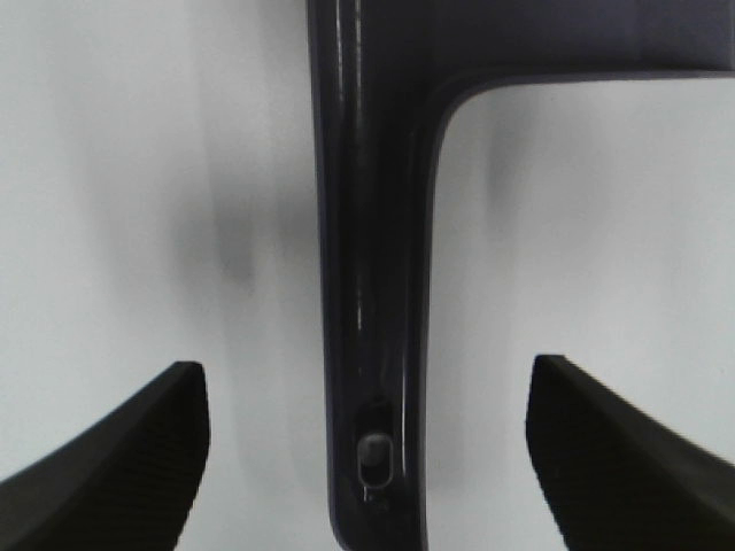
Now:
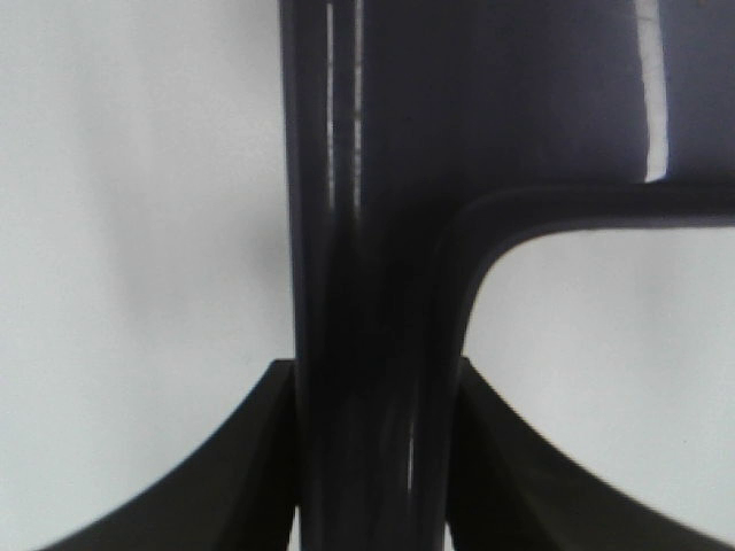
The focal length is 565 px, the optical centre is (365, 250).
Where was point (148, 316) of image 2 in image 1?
[138, 242]
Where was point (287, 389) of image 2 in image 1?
on the gripper
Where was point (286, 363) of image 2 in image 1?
on the gripper
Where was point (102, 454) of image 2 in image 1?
[99, 391]
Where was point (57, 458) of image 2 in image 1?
[52, 397]
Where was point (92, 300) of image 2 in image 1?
[76, 225]
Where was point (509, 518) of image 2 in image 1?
on the gripper
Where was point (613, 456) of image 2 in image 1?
[641, 385]
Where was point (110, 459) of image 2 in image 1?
[107, 397]
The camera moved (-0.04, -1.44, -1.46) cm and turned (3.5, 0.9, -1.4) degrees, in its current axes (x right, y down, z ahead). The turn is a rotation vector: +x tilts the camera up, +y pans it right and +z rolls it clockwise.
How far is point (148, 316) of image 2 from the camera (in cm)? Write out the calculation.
In image 1: (138, 242)
Lens distortion: small
With the camera's turn undone = (138, 242) rotated by (-3.5, -0.9, 1.4) degrees = (127, 271)
Parallax in y = 271 - 316 = -45 px
Pixels from centre = 271 - 250 = 21 px
Depth = (focal length * move down - pixels from centre * move ahead) / parallax = (565 * (-1.44) - 21 * (-1.46)) / (-45) = (-813.6 - (-30.66)) / (-45) = -782.94 / (-45) = 17.4 cm
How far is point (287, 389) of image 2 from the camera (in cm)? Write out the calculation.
In image 1: it moves with the camera, so can't triangulate
Depth ≈ 10.1 cm
